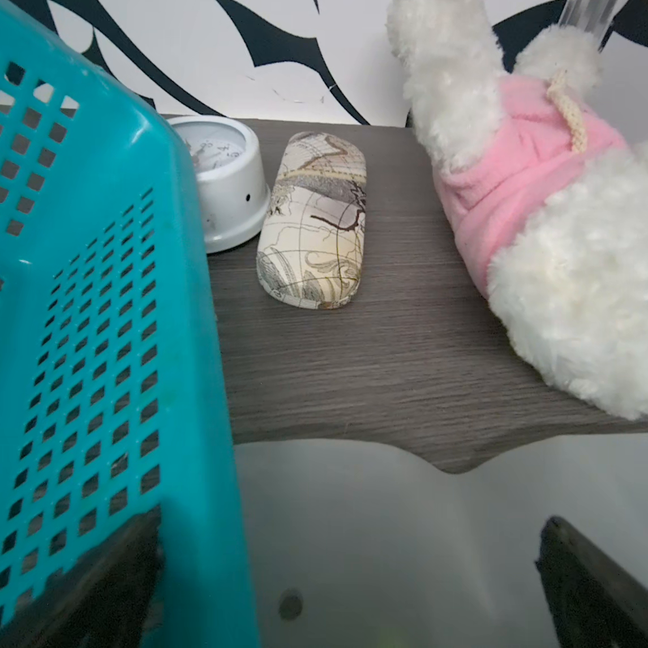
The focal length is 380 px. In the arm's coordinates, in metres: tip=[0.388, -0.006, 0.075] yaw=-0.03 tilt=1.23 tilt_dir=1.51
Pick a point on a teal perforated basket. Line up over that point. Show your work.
Teal perforated basket: pixel (31, 393)
Where the gripper would land: (347, 586)
Error right in the picture ≈ -0.141 m
Error up in the picture ≈ 0.062 m
Picture right, in the arm's axes = (cos(yaw), sin(yaw)) = (cos(-0.03), sin(-0.03)) = (1.000, -0.030)
Picture up, in the arm's axes = (-sin(yaw), cos(yaw)) = (0.030, 1.000)
Move = error right × picture right + error up × picture up = -0.141 × (1.000, -0.030) + 0.062 × (0.030, 1.000) = (-0.139, 0.066) m
New position = tip + move = (0.388, -0.006) + (-0.139, 0.066) = (0.249, 0.060) m
Length of the move = √((-0.139)² + 0.066²) = 0.154 m
Already lined up (within 0.02 m)? 0.154 ≥ 0.02, so no
